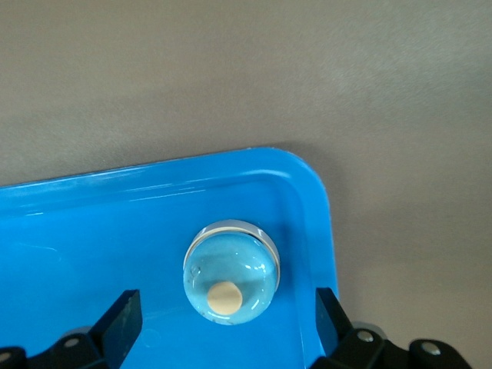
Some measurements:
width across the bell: 6 cm.
